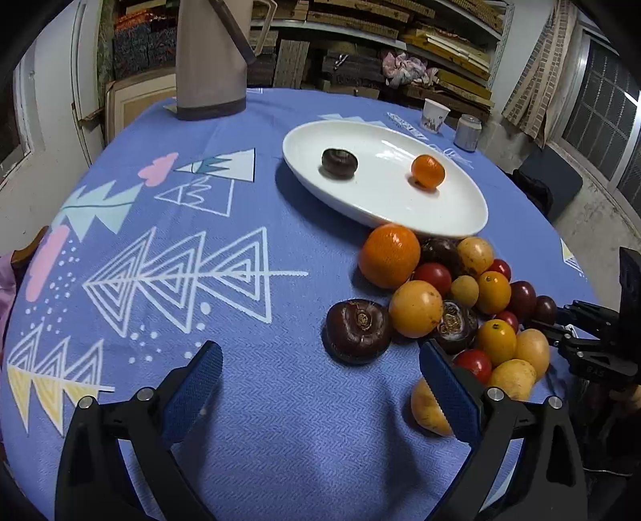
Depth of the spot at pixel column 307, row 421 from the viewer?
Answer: roughly 12.0 centimetres
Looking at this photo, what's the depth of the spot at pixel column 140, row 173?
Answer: roughly 23.8 centimetres
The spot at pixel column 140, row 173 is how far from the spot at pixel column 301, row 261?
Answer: roughly 25.5 centimetres
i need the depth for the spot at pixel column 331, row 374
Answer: roughly 14.0 centimetres
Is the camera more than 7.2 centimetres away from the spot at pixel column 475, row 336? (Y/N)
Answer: Y
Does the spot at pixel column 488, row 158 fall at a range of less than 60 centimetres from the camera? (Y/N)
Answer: N
